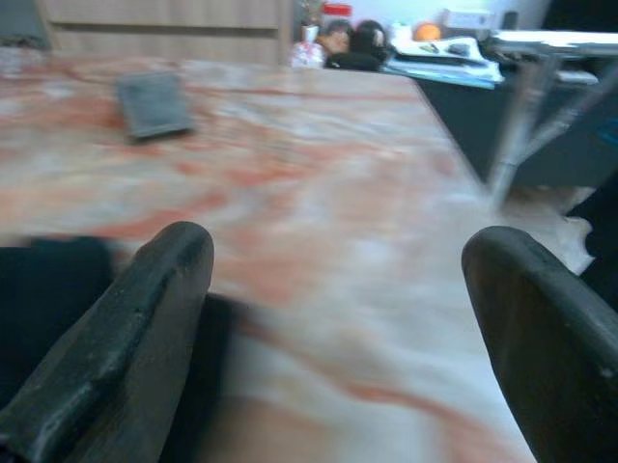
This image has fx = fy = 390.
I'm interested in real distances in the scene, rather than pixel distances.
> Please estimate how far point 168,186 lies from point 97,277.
Around 4.0 inches.
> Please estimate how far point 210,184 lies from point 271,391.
Around 6.8 inches.
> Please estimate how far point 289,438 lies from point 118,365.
Around 3.7 inches.
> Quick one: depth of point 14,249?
Around 8.1 inches.
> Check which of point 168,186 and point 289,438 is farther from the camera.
Point 168,186.
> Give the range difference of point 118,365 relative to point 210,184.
Around -8.8 inches.
